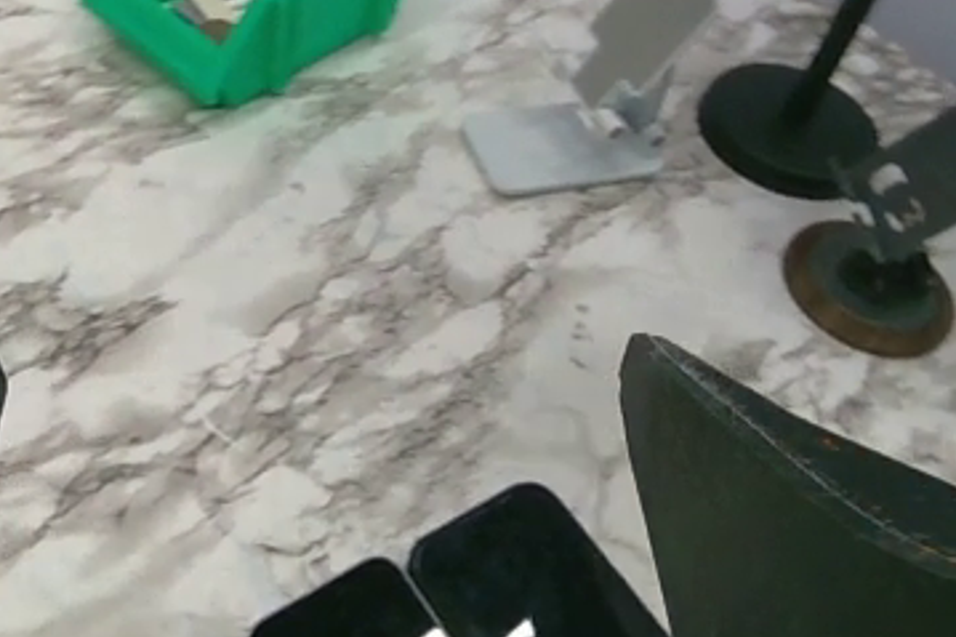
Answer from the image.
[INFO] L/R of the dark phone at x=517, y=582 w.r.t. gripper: right
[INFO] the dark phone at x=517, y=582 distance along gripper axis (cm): 8.1
